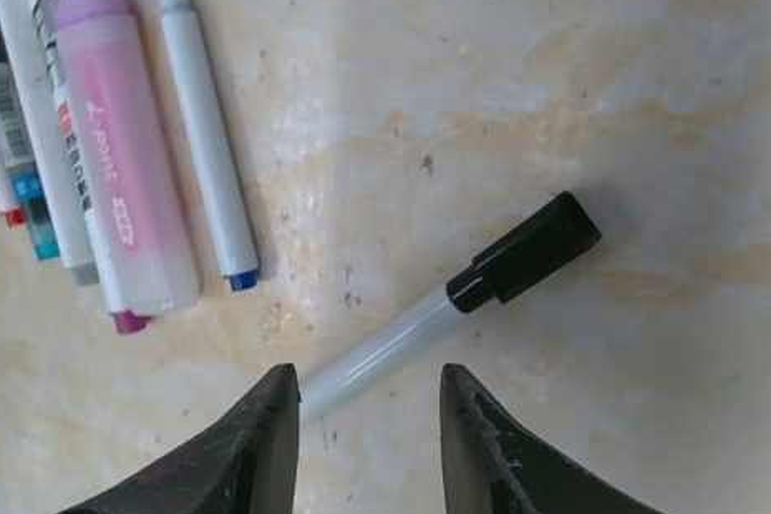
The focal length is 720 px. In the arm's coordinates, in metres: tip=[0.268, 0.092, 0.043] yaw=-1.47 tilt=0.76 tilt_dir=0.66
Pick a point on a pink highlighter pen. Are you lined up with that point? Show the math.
Pink highlighter pen: at (143, 241)
Going straight down, the gripper lands at: (429, 331)
Error right in the picture ~ -0.078 m
Error up in the picture ~ 0.018 m
Picture right, in the arm's axes = (cos(yaw), sin(yaw)) = (cos(-1.47), sin(-1.47)) = (0.101, -0.995)
Picture up, in the arm's axes = (-sin(yaw), cos(yaw)) = (0.995, 0.101)
Move = error right * picture right + error up * picture up = -0.078 * (0.101, -0.995) + 0.018 * (0.995, 0.101) = (0.010, 0.079) m
Target = tip + move = (0.268, 0.092) + (0.010, 0.079) = (0.278, 0.171) m
Distance to move = sqrt(0.010**2 + 0.079**2) = 0.080 m
Lined up (within 0.02 m)? 0.080 >= 0.02, so no
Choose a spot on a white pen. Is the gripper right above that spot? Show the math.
White pen: at (196, 92)
Going straight down, the gripper lands at: (429, 331)
Error right in the picture ~ -0.061 m
Error up in the picture ~ 0.057 m
Picture right, in the arm's axes = (cos(yaw), sin(yaw)) = (cos(-1.47), sin(-1.47)) = (0.101, -0.995)
Picture up, in the arm's axes = (-sin(yaw), cos(yaw)) = (0.995, 0.101)
Move = error right * picture right + error up * picture up = -0.061 * (0.101, -0.995) + 0.057 * (0.995, 0.101) = (0.051, 0.066) m
Target = tip + move = (0.268, 0.092) + (0.051, 0.066) = (0.319, 0.158) m
Distance to move = sqrt(0.051**2 + 0.066**2) = 0.083 m
Lined up (within 0.02 m)? 0.083 >= 0.02, so no
